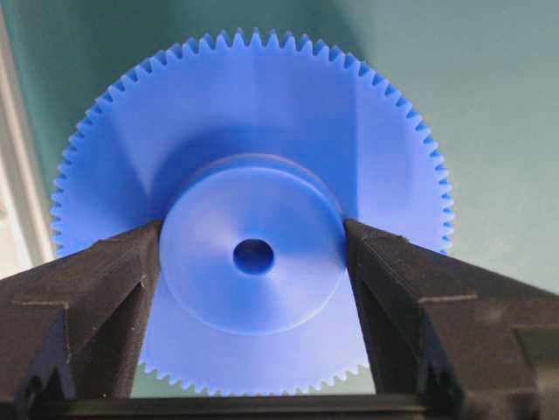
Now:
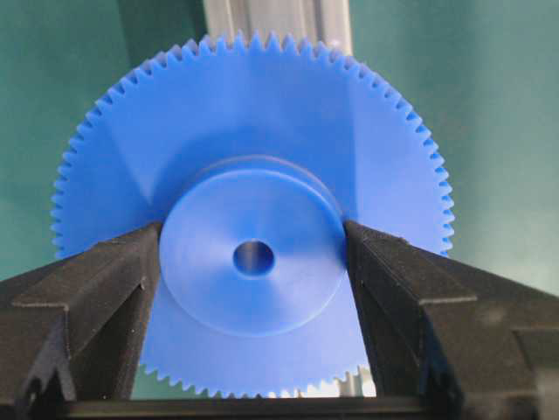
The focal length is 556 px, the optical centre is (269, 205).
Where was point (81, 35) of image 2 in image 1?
out of view
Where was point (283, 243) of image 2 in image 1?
moved
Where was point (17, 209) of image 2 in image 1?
out of view
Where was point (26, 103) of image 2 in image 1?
out of view
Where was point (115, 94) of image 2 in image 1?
moved
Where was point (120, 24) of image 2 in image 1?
out of view
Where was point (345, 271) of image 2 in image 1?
moved
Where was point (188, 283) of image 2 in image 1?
moved
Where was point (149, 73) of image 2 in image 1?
moved
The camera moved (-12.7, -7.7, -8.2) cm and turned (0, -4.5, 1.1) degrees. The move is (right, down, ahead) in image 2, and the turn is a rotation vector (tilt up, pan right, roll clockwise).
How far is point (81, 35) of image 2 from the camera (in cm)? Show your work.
In image 1: out of view, so can't triangulate
Depth ≈ 26.7 cm
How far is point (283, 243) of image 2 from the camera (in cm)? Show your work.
In image 1: it moved, so can't triangulate
Depth ≈ 15.8 cm
